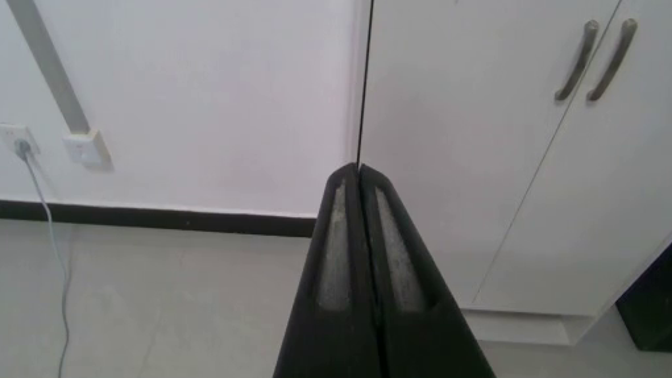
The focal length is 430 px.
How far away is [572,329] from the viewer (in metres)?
0.83

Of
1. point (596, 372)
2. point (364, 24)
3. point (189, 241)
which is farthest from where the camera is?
point (189, 241)

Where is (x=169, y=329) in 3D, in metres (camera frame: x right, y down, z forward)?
(-0.332, 0.280, 0.836)

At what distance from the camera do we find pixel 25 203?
96.5cm

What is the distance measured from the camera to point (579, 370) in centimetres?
82.7

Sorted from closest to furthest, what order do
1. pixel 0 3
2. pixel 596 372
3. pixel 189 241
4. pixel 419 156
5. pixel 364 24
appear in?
pixel 364 24 → pixel 419 156 → pixel 0 3 → pixel 596 372 → pixel 189 241

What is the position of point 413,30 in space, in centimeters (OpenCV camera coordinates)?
(7.0, -14.5, 40.1)

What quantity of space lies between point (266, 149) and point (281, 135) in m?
0.05

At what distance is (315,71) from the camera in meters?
0.72

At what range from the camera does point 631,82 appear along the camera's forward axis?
445 millimetres

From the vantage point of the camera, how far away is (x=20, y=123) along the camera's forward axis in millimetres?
813

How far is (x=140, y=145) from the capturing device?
840 millimetres

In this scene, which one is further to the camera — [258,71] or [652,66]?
[258,71]

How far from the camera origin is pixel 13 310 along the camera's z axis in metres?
0.85

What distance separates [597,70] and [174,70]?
61.1 centimetres

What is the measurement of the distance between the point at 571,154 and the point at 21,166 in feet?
3.34

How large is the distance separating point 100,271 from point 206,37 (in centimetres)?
57.2

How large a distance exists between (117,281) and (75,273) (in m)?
0.10

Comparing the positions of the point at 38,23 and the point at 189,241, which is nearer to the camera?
the point at 38,23

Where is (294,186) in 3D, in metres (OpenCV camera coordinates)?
(-0.089, -0.005, 0.908)

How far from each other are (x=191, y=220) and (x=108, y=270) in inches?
8.07

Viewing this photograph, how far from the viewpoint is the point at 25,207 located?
970mm

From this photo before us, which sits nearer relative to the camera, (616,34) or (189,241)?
(616,34)
